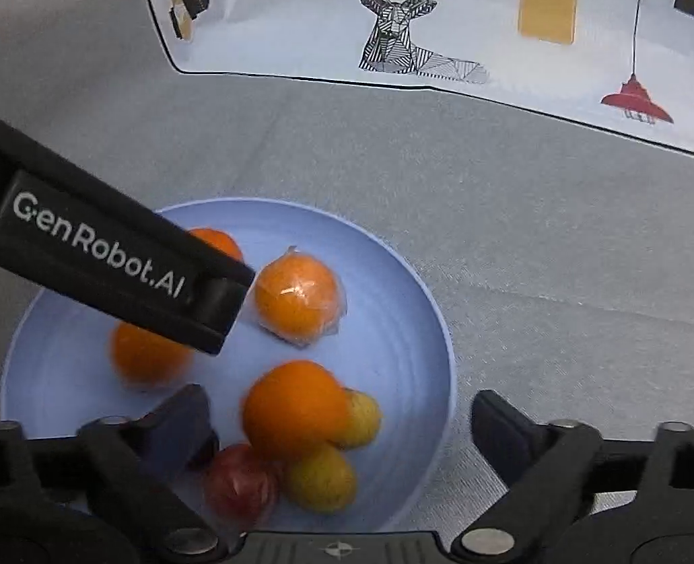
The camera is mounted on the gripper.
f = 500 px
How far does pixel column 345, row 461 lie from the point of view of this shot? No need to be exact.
approximately 7 inches
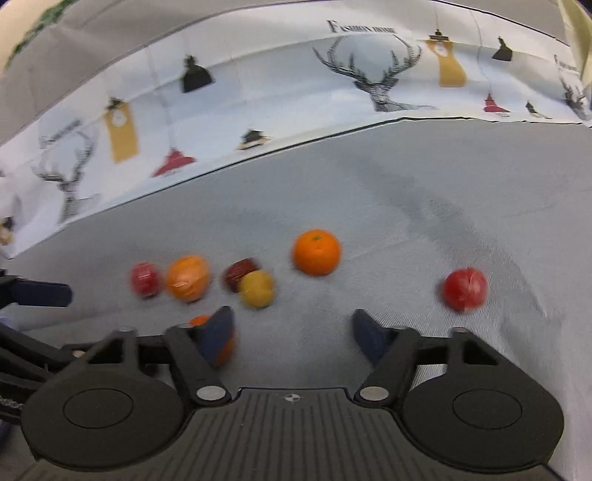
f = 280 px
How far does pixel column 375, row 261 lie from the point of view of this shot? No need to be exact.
approximately 8 inches
